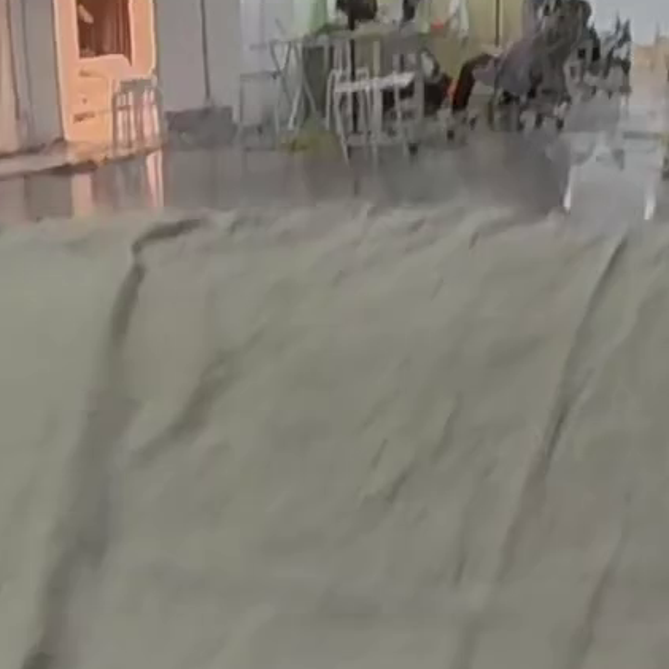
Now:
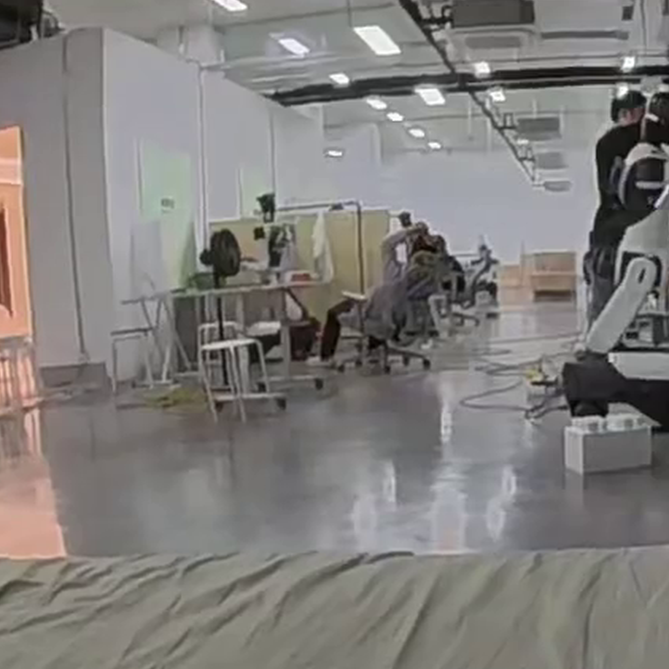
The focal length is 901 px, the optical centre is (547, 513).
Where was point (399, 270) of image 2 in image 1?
[538, 28]
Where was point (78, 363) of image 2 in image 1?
[203, 107]
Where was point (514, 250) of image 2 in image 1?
[650, 29]
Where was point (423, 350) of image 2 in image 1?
[557, 111]
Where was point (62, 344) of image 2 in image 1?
[187, 88]
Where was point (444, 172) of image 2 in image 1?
out of view
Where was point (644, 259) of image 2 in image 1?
out of view
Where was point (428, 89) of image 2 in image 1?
out of view
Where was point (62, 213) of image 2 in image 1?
out of view
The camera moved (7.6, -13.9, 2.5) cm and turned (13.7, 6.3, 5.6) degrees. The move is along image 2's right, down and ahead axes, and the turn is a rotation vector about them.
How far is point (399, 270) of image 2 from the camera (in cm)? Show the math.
Match in image 1: (538, 28)
Lens distortion: too large to triangulate
Depth ≈ 642.2 cm
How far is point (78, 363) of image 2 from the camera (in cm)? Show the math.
Match in image 1: (203, 107)
Lens distortion: too large to triangulate
Depth ≈ 652.2 cm
